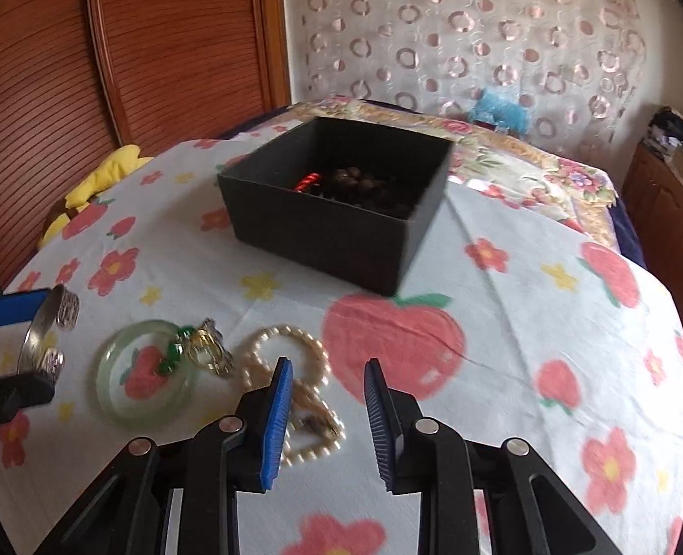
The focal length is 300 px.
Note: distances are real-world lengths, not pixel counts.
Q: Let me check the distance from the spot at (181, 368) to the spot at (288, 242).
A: about 10 cm
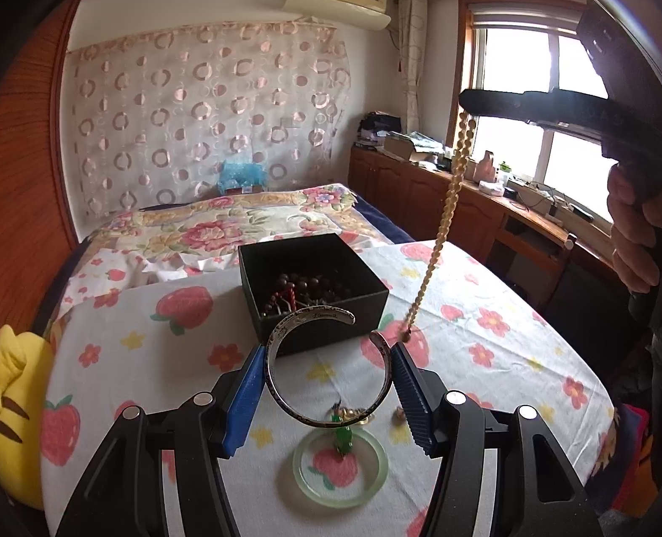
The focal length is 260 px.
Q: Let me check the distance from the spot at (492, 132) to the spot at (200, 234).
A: about 205 cm
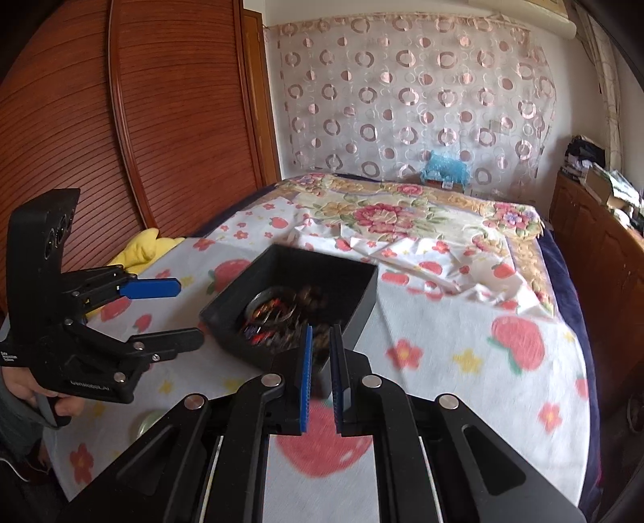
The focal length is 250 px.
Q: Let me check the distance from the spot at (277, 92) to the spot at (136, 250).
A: about 201 cm
